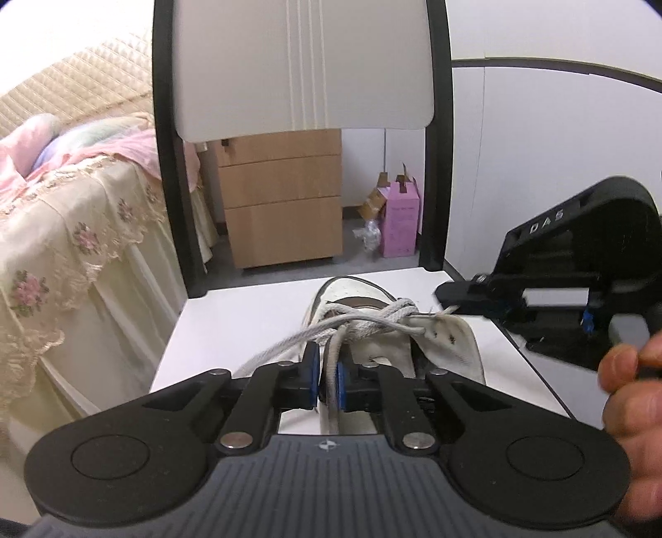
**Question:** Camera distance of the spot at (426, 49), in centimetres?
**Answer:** Roughly 27.7 centimetres.

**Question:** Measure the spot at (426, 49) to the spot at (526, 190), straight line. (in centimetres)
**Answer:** Roughly 47.2 centimetres.

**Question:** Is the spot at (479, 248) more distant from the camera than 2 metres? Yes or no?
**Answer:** No.

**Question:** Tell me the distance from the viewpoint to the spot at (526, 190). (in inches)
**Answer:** Roughly 23.2 inches.

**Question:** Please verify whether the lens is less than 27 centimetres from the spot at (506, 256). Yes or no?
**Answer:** Yes.

